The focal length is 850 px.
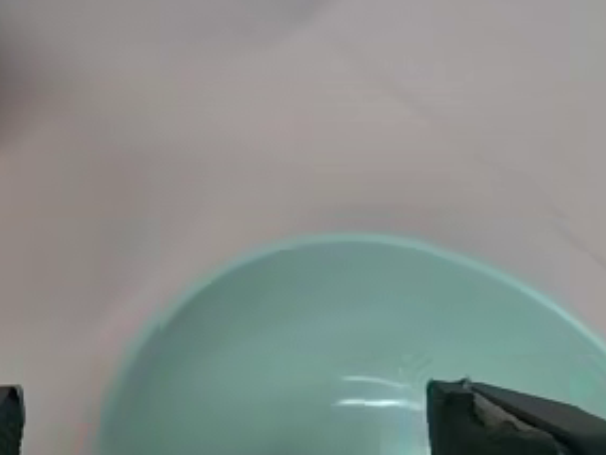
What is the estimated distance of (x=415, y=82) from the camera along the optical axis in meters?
0.343

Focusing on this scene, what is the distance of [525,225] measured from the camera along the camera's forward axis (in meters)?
0.317

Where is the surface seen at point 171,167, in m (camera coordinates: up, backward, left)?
(0.019, -0.267, 0.042)

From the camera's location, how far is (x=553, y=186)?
0.336m

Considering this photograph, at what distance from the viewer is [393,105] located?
330 mm

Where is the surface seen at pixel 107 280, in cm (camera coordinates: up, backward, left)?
(-1.5, -23.1, 5.5)

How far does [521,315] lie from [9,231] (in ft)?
0.451

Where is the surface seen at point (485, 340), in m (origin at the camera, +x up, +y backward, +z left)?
(-0.029, -0.221, -0.045)

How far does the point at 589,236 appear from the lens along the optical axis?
0.326 metres

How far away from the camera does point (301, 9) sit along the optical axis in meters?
0.344

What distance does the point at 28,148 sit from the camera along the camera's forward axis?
0.815ft

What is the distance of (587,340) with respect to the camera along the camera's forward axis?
0.215m

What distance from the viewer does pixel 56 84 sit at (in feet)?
0.884

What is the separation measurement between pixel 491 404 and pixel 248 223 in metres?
0.180
